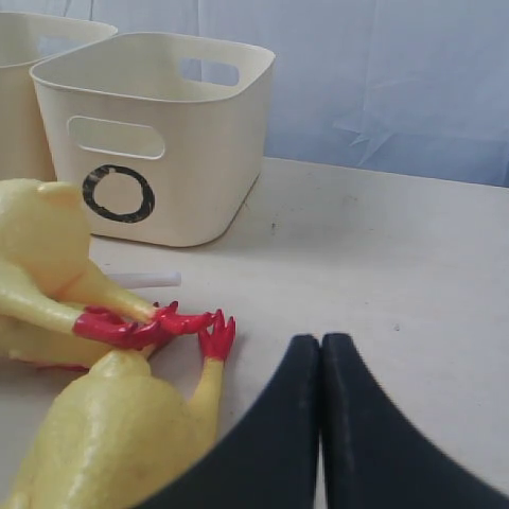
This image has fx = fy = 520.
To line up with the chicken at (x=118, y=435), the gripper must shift left.
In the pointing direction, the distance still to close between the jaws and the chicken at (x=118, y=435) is 8.4 centimetres.
